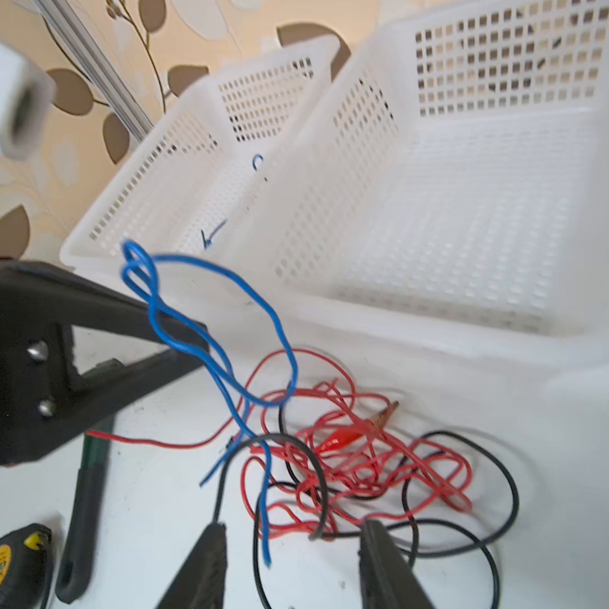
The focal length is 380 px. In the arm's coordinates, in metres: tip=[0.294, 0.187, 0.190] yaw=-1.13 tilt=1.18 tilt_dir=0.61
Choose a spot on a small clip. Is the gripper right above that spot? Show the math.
Small clip: pixel (341, 434)
Spot straight below the gripper: (407, 605)
Error right in the image: about -0.022 m
Error up in the image: about 0.092 m
Image right, in the arm's axes = (cos(yaw), sin(yaw)) = (cos(-1.13), sin(-1.13)) = (0.427, -0.904)
Image up, in the arm's axes = (-sin(yaw), cos(yaw)) = (0.904, 0.427)
Move = error right * image right + error up * image up = -0.022 * (0.427, -0.904) + 0.092 * (0.904, 0.427) = (0.074, 0.059) m
Goal = tip + move = (0.294, 0.187) + (0.074, 0.059) = (0.368, 0.246) m
Length of the move = sqrt(0.074^2 + 0.059^2) = 0.095 m
Lined up (within 0.02 m)? 0.095 >= 0.02, so no
